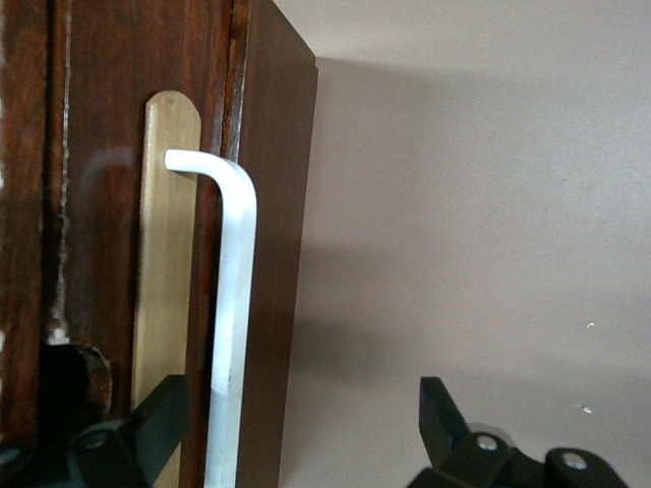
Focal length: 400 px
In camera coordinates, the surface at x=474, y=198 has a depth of 25.7 centimeters.
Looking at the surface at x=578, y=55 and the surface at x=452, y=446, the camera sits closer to the surface at x=452, y=446.
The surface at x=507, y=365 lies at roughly 25.8 centimeters from the camera.
